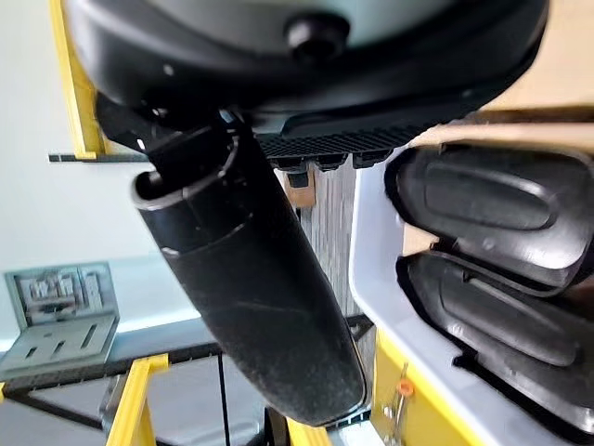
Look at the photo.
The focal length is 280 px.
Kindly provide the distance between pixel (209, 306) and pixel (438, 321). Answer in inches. 18.2
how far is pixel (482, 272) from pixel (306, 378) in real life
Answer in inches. 14.3
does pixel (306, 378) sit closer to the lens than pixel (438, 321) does Yes
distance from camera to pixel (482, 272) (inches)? 14.2
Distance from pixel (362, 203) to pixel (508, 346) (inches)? 11.7
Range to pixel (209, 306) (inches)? 2.9
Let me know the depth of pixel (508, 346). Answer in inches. 13.6
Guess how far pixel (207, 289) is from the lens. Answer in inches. 2.8
